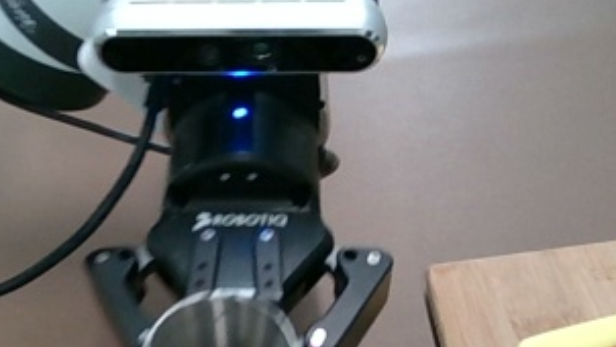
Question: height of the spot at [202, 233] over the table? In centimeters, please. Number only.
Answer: 13.1

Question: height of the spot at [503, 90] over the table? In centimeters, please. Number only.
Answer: 0.0

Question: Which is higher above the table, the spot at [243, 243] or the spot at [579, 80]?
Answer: spot at [243, 243]

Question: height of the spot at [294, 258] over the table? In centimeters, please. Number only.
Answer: 12.4

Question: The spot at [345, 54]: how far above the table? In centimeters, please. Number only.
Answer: 18.6

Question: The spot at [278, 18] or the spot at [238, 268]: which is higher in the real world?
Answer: spot at [278, 18]

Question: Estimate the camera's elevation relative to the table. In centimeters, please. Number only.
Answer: 33.1

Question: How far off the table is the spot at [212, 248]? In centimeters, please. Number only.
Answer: 13.0

